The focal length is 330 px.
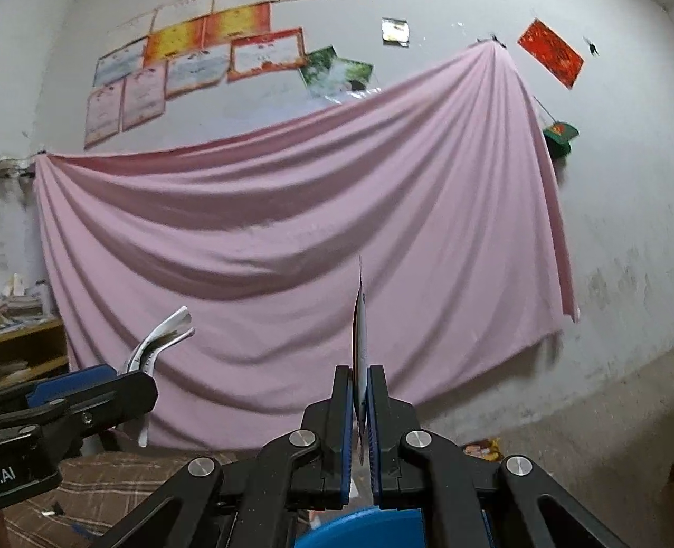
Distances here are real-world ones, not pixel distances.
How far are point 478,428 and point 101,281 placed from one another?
140.3cm

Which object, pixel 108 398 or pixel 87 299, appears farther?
pixel 87 299

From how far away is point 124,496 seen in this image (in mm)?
250

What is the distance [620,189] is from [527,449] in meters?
1.181

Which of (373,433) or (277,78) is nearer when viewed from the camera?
(373,433)

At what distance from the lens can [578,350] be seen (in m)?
1.012

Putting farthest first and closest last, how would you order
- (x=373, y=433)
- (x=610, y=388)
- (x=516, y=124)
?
(x=610, y=388)
(x=516, y=124)
(x=373, y=433)

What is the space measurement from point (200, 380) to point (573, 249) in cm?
137.4

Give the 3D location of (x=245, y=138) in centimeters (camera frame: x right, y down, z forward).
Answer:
(-28.0, -41.1, 89.9)

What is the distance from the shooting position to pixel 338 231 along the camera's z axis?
917mm

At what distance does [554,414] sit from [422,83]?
53.11 inches

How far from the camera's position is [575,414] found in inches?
37.09

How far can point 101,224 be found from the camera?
0.869m

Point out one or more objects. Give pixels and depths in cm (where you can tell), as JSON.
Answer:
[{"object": "box", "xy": [162, 334]}, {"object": "pink sheet", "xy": [305, 234], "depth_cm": 91.8}]

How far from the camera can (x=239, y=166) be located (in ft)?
2.944

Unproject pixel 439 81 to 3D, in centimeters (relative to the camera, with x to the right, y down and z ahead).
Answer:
(34.4, -67.3, 94.1)

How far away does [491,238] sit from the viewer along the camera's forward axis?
92.2 cm

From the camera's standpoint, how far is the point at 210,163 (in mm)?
897
